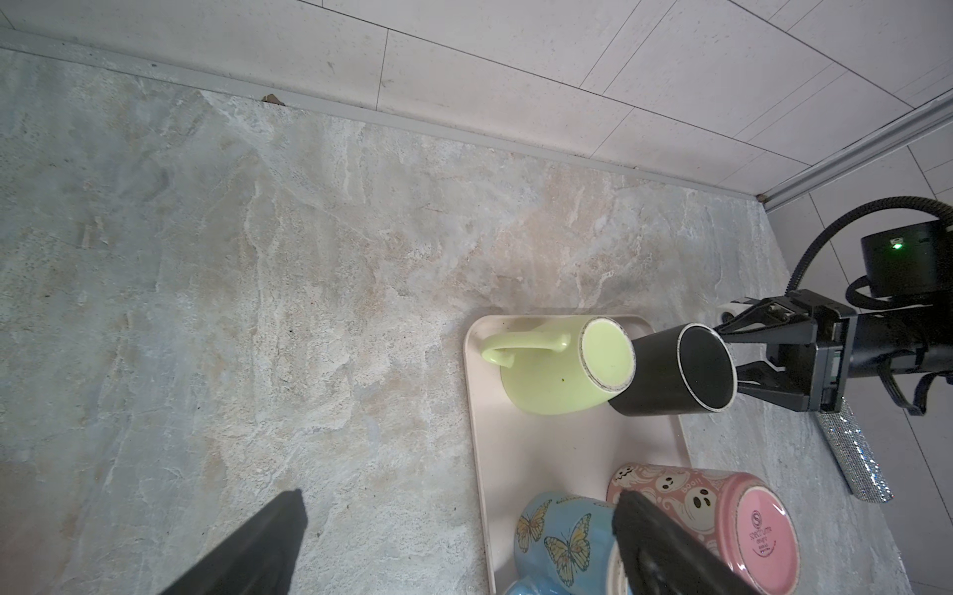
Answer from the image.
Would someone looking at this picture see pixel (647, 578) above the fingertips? No.
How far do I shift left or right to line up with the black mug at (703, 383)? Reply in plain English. The side offset from the fingertips to the black mug at (703, 383) works out to 23.9 cm right.
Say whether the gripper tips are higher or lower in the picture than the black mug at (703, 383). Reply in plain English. In the picture, the gripper tips appear lower than the black mug at (703, 383).
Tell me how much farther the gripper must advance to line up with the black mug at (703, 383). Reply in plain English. Ignoring sideways offset, the black mug at (703, 383) is ahead of the fingertips along the tool axis by 20.3 cm.
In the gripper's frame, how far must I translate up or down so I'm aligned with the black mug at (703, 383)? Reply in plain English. In the tool frame, the vertical correction needed to align with the black mug at (703, 383) is 12.0 cm down.
